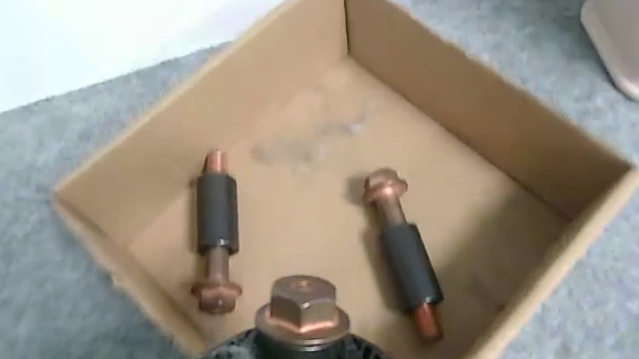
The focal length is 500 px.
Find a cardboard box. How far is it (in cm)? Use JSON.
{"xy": [340, 89], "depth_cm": 25.4}
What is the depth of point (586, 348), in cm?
20.5
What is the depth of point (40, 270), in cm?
22.9
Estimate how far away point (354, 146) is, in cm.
24.2
